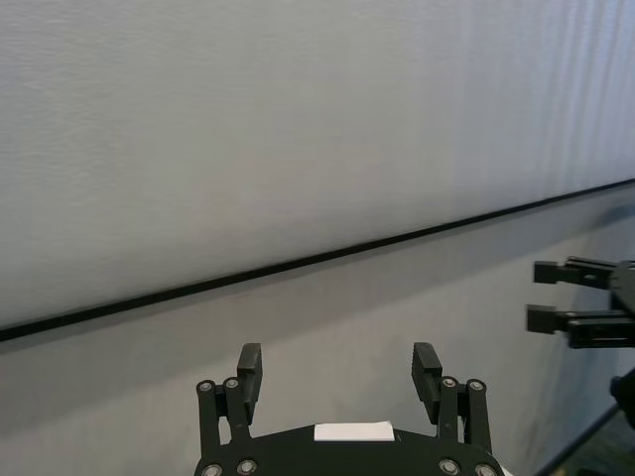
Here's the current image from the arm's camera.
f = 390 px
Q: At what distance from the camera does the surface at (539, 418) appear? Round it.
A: ~1.10 meters.
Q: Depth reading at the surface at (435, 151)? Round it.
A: ~0.59 meters.
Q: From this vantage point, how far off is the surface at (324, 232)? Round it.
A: ~0.53 meters.
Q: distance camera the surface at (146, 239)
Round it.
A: ~0.41 meters.
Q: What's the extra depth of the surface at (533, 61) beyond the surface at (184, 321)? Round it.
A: ~0.17 meters.
